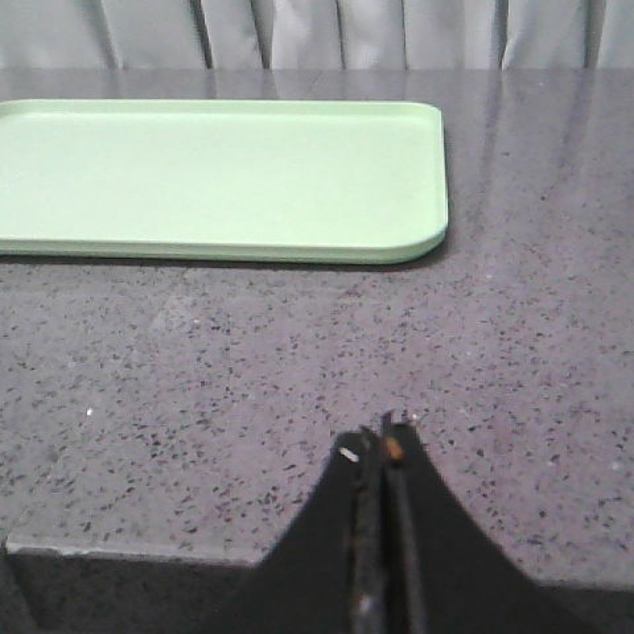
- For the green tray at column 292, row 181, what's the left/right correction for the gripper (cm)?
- left by 5 cm
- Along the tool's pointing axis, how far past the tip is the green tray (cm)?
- roughly 32 cm
